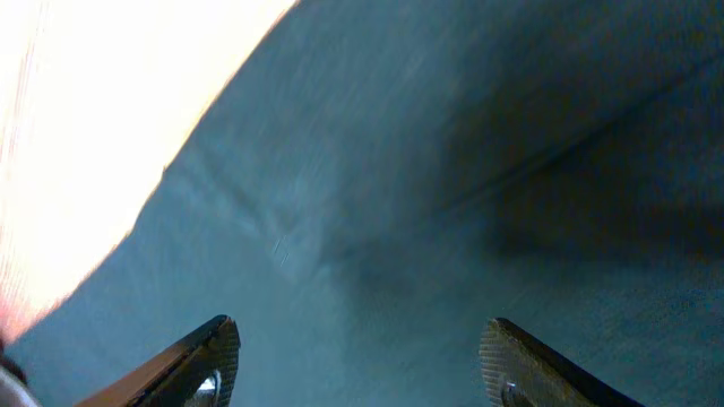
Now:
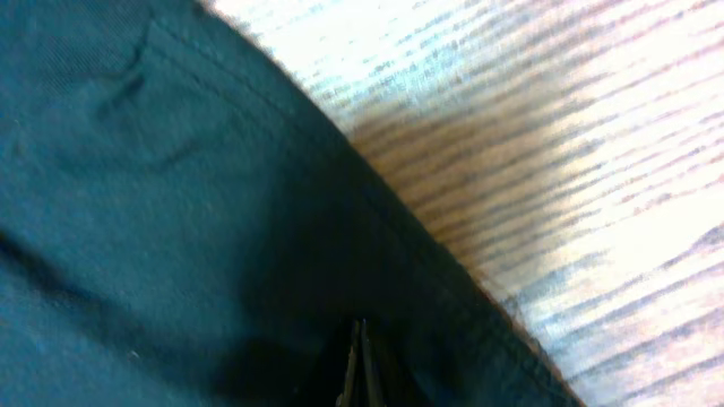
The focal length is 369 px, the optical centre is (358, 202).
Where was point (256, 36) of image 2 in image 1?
out of view
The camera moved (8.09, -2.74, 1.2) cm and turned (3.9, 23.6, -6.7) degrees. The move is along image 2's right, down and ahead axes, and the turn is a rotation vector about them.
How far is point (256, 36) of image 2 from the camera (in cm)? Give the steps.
Match in image 1: out of view, so can't triangulate
Depth: about 8.8 cm
